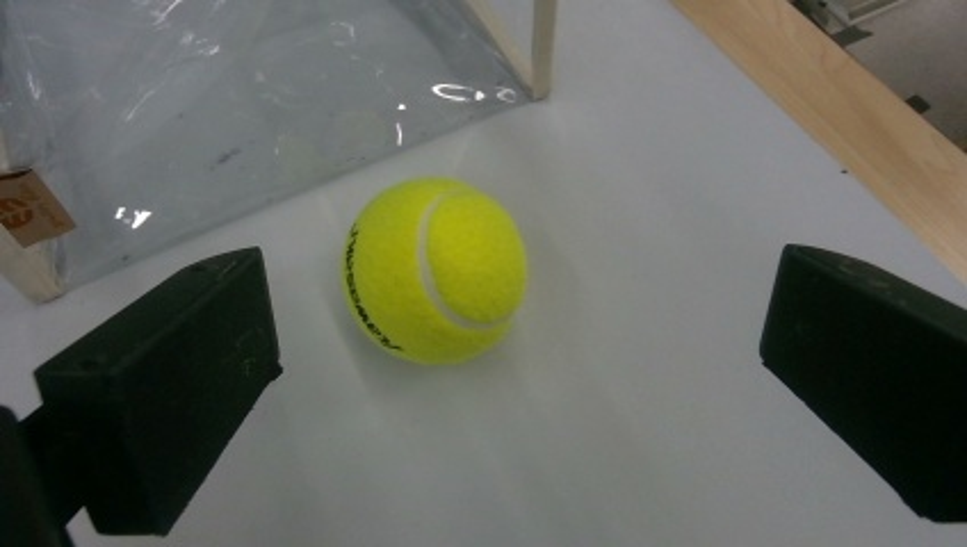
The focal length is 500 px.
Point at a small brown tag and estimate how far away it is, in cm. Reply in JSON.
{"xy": [35, 219], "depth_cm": 18.1}
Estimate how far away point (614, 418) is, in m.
0.196
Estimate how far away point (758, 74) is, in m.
0.305
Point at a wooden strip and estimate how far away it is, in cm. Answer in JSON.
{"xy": [890, 149], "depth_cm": 28.7}
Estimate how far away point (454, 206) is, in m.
0.161
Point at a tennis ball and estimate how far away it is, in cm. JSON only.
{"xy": [434, 265], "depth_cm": 15.2}
